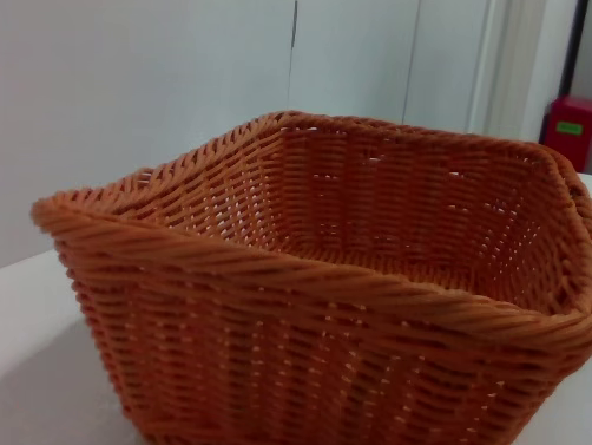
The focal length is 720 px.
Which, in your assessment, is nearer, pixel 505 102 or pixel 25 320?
pixel 25 320

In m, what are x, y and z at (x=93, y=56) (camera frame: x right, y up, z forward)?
(-0.128, 0.105, 0.465)

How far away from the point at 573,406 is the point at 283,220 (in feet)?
0.685

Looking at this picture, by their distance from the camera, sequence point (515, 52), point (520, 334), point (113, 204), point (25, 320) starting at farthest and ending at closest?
point (515, 52)
point (25, 320)
point (113, 204)
point (520, 334)

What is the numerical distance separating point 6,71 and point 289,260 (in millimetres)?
267

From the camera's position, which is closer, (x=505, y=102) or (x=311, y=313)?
(x=311, y=313)

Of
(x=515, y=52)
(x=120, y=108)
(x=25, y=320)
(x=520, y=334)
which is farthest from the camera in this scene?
(x=515, y=52)

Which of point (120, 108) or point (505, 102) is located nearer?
point (120, 108)

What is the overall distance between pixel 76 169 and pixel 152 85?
90 mm

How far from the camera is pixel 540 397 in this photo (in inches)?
8.71

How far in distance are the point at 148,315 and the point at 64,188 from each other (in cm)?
25.3

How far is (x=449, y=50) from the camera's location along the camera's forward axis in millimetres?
1191

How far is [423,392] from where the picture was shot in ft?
0.721

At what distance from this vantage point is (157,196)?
1.081ft

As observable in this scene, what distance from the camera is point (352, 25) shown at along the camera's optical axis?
813 millimetres

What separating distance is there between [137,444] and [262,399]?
0.225 feet

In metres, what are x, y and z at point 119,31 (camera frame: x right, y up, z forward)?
(-0.115, 0.125, 0.480)

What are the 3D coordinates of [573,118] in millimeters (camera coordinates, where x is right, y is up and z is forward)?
(953, 356, 2472)

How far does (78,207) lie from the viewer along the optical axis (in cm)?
25.7

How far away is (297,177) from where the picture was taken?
0.471 meters

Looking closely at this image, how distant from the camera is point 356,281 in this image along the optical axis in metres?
0.207

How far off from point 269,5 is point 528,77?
65.33 inches

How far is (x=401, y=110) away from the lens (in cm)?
104.3
